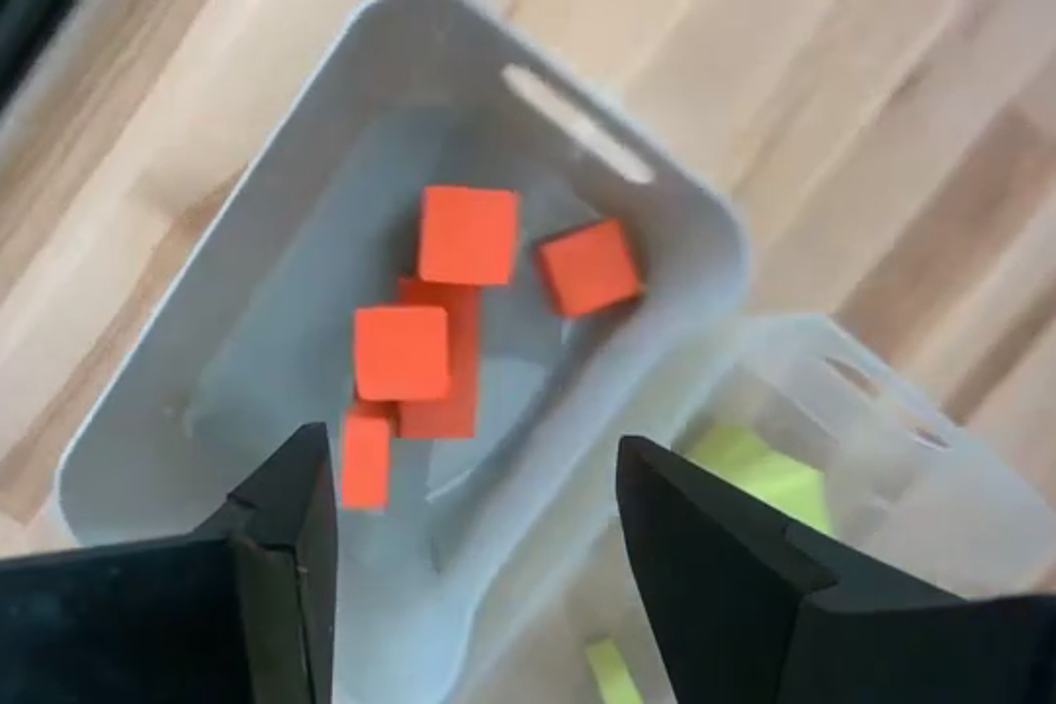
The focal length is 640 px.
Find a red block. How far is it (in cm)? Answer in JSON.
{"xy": [470, 218], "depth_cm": 20.4}
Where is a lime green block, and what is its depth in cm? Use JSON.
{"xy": [609, 665], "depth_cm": 27.6}
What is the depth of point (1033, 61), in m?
0.27
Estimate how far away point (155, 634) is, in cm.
4.1
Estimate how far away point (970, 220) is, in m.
0.28
